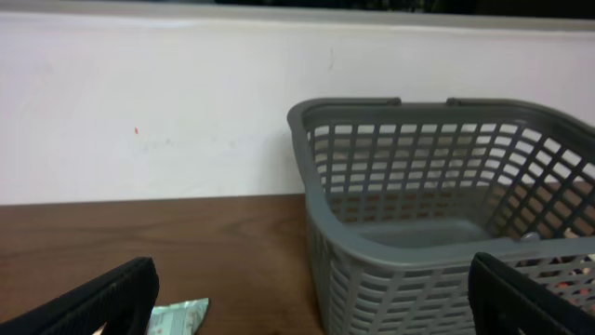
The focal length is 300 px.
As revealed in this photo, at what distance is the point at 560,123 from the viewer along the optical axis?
452mm

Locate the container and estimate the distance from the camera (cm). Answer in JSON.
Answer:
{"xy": [408, 250], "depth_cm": 22.3}

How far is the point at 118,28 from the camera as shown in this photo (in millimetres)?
473

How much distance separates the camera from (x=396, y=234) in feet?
1.93

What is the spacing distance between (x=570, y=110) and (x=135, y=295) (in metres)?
0.91

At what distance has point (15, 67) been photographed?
0.48 m

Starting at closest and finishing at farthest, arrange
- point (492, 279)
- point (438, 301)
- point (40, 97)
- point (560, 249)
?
1. point (492, 279)
2. point (560, 249)
3. point (438, 301)
4. point (40, 97)

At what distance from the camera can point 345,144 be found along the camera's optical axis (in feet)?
1.61

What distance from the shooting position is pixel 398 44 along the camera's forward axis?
54.3 cm

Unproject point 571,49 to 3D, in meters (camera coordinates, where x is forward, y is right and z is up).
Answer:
(0.596, 0.541, 0.236)

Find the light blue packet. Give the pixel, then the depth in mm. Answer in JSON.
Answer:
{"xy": [178, 315], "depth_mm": 423}

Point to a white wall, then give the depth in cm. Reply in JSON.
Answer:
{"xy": [149, 102], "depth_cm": 54.3}

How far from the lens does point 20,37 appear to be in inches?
18.28

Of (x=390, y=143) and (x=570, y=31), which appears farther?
(x=570, y=31)

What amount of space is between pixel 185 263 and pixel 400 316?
378 millimetres

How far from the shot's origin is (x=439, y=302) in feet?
0.97

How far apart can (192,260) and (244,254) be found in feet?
0.30

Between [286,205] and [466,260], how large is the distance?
0.47 m

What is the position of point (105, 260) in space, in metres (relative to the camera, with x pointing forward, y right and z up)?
(0.527, -0.342, -0.162)

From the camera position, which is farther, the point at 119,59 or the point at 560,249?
the point at 119,59
